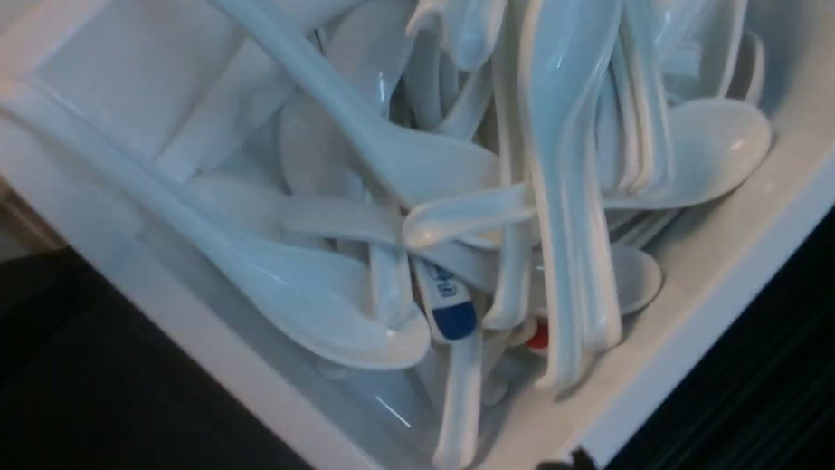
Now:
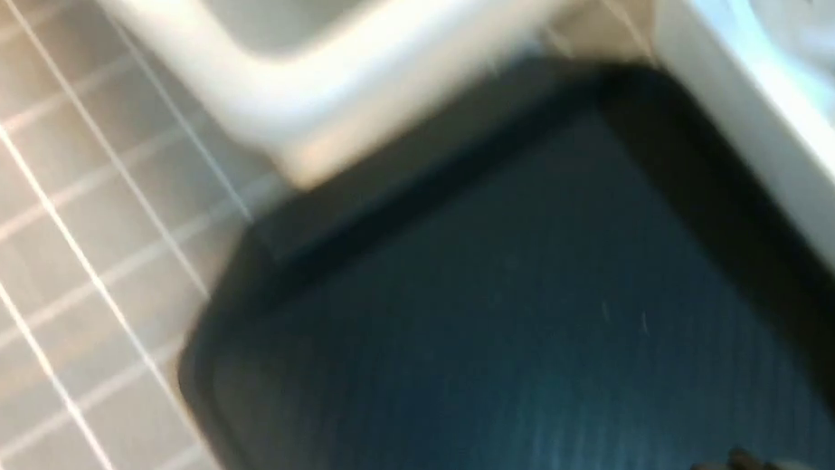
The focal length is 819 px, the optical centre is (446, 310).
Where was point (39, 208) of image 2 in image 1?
out of view
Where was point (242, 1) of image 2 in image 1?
out of view
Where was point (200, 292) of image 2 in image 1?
out of view
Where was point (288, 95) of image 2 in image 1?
out of view
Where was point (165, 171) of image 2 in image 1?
out of view
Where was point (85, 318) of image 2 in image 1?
out of view
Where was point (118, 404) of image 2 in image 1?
out of view
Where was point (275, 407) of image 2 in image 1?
out of view
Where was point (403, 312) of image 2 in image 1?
out of view
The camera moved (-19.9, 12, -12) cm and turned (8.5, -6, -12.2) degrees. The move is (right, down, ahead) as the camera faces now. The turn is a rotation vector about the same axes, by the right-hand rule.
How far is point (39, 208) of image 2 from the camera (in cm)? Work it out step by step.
Match in image 1: out of view, so can't triangulate
Depth ≈ 41.4 cm
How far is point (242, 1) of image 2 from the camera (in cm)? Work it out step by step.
Match in image 1: out of view, so can't triangulate
Depth ≈ 45.3 cm
